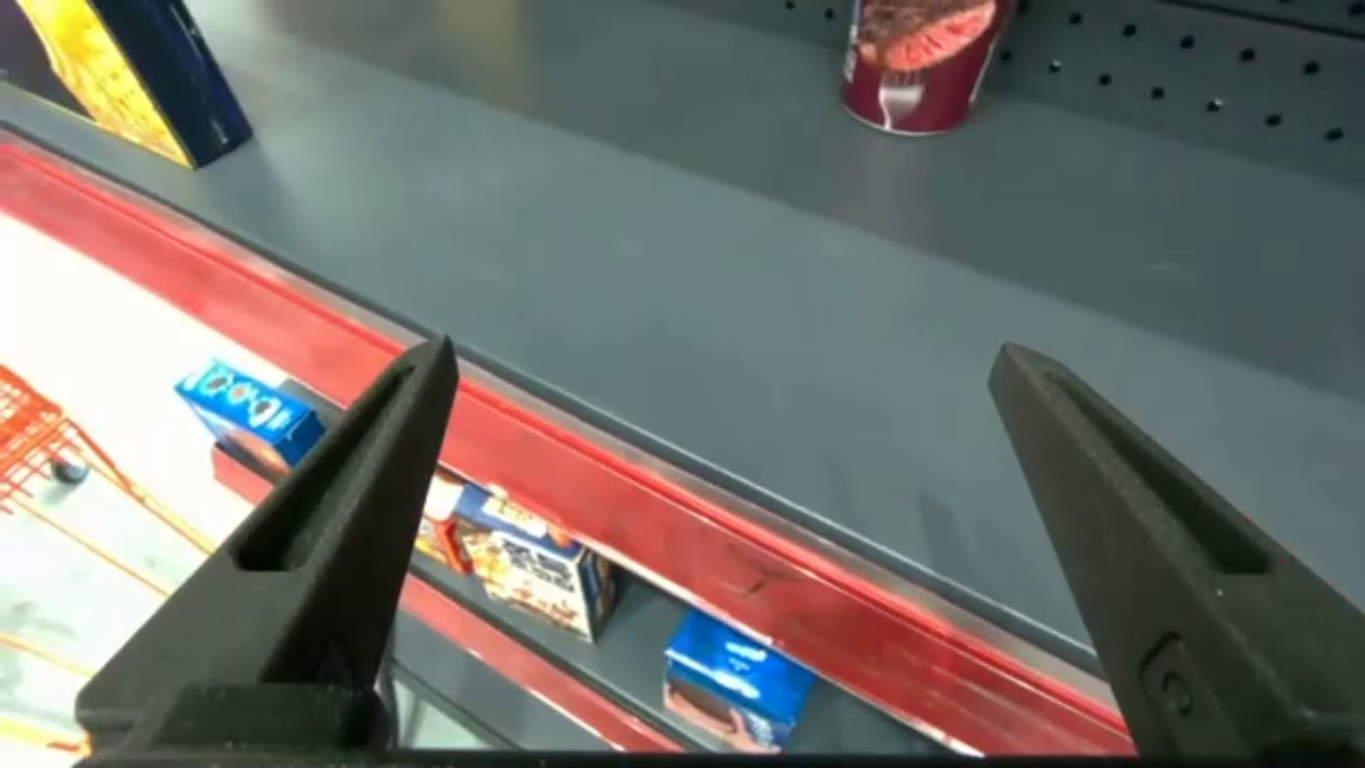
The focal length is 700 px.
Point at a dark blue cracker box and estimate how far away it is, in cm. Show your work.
Location: (736, 685)
Opposite edges: (667, 652), (797, 721)
Apparent size = sqrt((797 - 667)**2 + (721 - 652)**2) = 147 px
Actual size ~ 9.8 cm
Distance from the camera = focal length * actual size / apparent size = 700 * 9.8 / 147 = 46.7 cm
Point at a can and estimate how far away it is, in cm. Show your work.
Location: (922, 41)
Opposite edges: (845, 68), (984, 68)
Apparent size = 984 - 845 = 139 px
Actual size ~ 7.0 cm
Distance from the camera = focal length * actual size / apparent size = 700 * 7.0 / 139 = 35.3 cm
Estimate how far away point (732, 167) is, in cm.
36.1
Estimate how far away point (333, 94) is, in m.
0.40
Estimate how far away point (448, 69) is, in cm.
41.6
